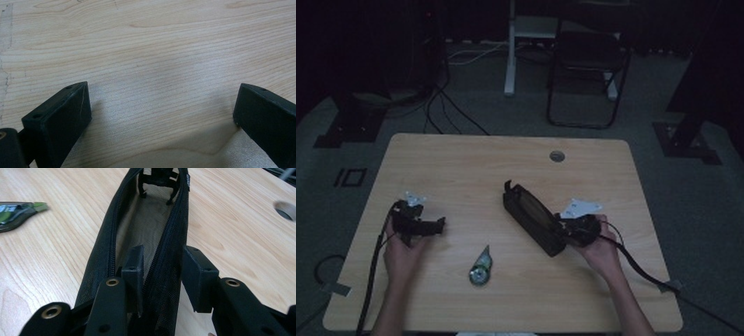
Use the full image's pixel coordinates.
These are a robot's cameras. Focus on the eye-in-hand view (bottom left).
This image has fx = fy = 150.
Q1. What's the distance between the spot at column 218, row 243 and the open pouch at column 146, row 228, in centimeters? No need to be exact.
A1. 10 cm

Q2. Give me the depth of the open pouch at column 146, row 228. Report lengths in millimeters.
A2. 202 mm

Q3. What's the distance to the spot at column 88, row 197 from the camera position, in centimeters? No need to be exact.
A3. 22 cm

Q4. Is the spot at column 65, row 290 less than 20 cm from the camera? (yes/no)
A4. Yes

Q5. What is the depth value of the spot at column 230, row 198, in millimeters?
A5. 258 mm

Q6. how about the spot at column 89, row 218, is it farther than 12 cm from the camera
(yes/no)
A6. Yes

